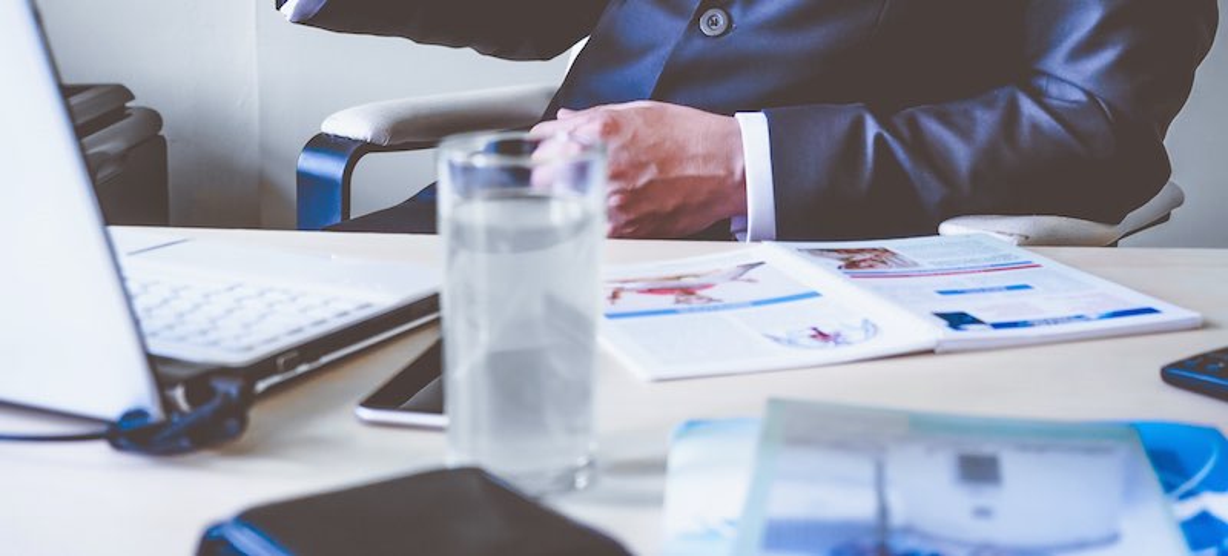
[request] Longest side of the glass of water located at (522,304) — how long?
[1] 16.0 cm [2] 33.9 cm
[reply] 1
[request] How far is the glass of water located at (522,304) from me, looking through this camera?
[1] 53.9 cm [2] 84.5 cm
[reply] 2
[request] Find the true width of the glass of water located at (522,304).
[1] 1.2 cm [2] 3.9 cm [3] 7.0 cm [4] 2.1 cm
[reply] 3
[request] How much distance lies between the open magazine located at (860,304) and the laptop keyboard located at (232,317), point to point?
[1] 35.7 cm [2] 16.9 cm
[reply] 1
[request] What's the camera depth reading for the laptop keyboard located at (232,317)?
[1] 196.6 cm [2] 99.7 cm
[reply] 2
